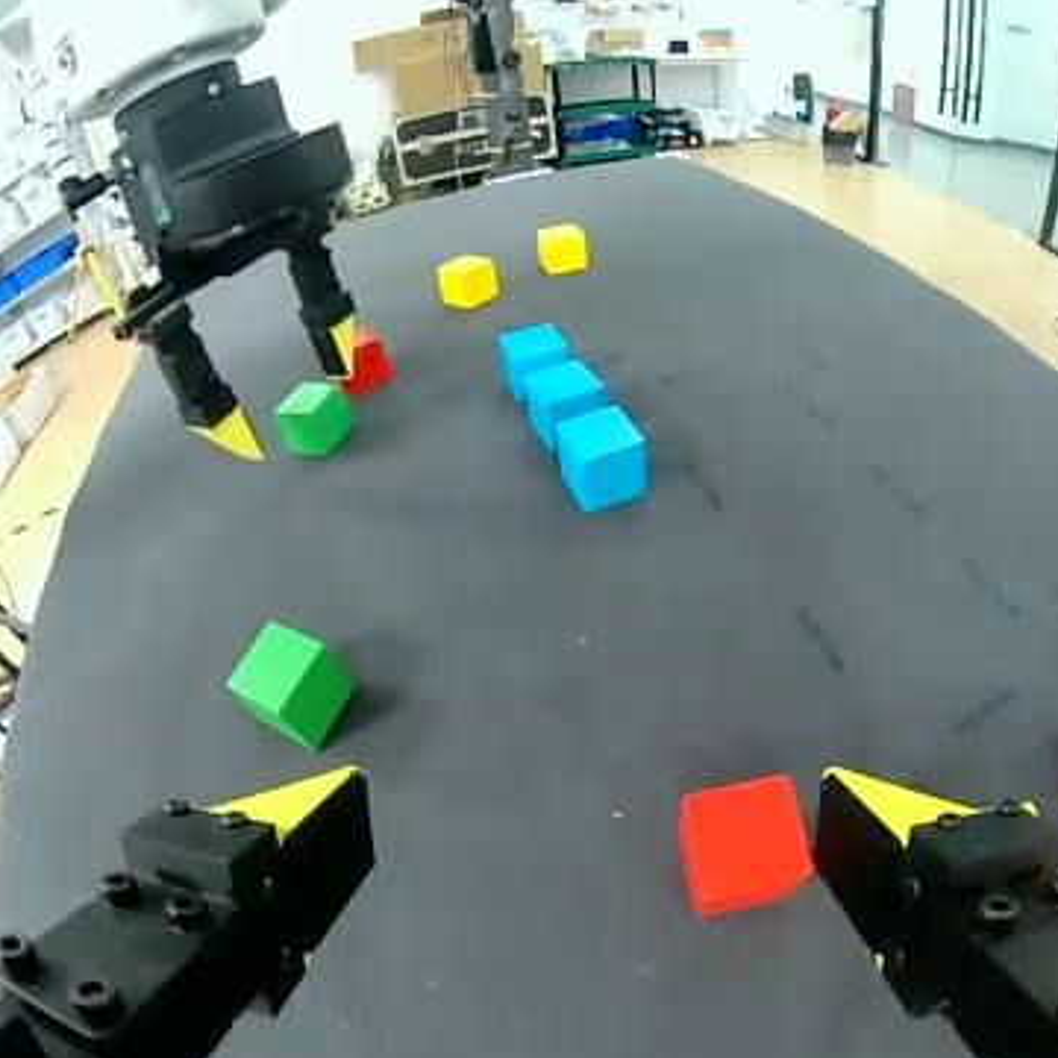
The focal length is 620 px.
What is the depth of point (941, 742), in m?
0.187
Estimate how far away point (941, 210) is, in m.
2.721
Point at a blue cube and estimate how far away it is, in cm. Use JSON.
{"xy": [601, 448], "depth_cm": 25.1}
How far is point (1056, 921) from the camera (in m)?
0.052
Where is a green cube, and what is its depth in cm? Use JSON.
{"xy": [292, 683], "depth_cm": 18.5}
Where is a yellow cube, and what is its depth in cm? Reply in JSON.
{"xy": [559, 242], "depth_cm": 42.8}
